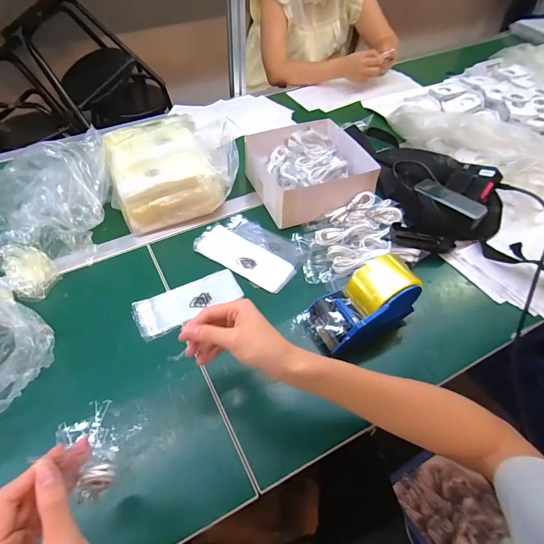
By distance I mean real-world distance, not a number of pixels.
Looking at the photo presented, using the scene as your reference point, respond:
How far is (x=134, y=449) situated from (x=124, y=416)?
0.046m

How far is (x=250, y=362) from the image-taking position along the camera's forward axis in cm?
37.1

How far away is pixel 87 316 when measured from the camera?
53.3cm

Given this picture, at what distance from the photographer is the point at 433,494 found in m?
1.133

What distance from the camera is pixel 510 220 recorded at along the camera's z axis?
0.704 m

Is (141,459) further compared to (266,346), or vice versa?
(141,459)

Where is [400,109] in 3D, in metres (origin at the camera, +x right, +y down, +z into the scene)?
(0.324, -0.417, 0.909)

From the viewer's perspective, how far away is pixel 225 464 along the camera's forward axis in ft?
1.378

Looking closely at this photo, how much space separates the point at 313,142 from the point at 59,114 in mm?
1189

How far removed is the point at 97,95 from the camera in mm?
1248

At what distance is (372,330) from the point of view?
50.5cm

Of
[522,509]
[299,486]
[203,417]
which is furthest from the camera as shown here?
[299,486]

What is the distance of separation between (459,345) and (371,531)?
1.165ft

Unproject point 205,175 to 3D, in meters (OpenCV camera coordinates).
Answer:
(-0.122, -0.173, 0.611)

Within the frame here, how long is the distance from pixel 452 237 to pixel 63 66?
174.1 cm

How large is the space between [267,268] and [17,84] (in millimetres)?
1524

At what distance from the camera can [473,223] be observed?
2.111ft

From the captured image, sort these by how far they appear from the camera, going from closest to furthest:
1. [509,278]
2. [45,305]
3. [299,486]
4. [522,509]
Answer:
1. [522,509]
2. [45,305]
3. [509,278]
4. [299,486]

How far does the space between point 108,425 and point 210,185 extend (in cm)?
42.1

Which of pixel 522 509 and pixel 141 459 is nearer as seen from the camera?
pixel 522 509

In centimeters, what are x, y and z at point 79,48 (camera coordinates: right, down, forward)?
(-86.5, -100.4, 146.6)

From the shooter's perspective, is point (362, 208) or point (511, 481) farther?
point (362, 208)

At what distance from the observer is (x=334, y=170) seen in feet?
2.395
